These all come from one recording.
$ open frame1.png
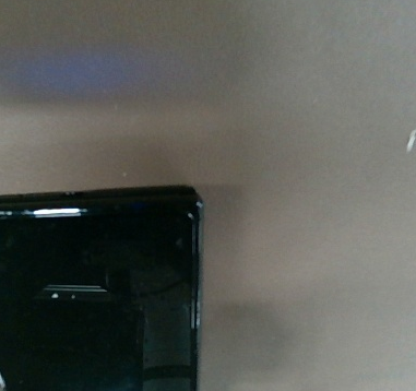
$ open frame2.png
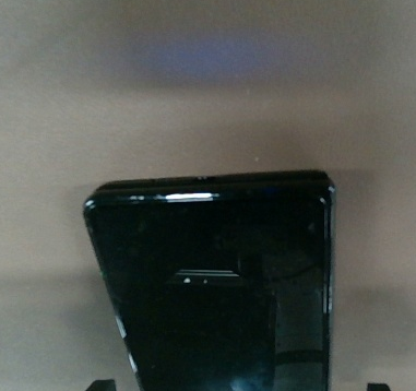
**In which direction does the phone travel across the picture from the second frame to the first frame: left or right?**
left

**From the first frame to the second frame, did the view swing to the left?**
yes

